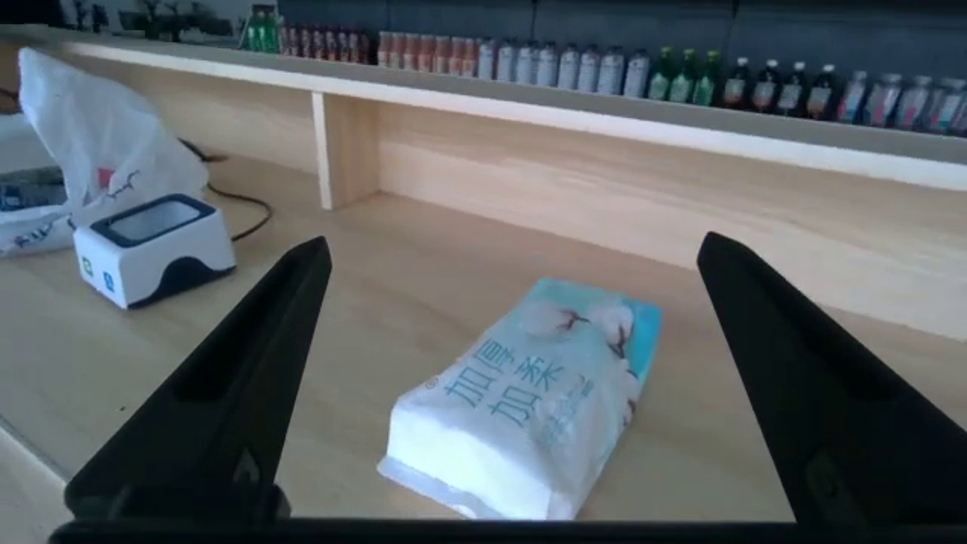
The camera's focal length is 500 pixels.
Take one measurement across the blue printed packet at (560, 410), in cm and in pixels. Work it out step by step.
Physical size ≈ 11.5 cm
Edge pixels: (457, 362), (618, 437)
Size in the image = sqrt((618 - 457)^2 + (437 - 362)^2) = 178 px
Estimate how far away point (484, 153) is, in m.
0.63
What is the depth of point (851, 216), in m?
0.45
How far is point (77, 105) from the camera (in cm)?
57.1
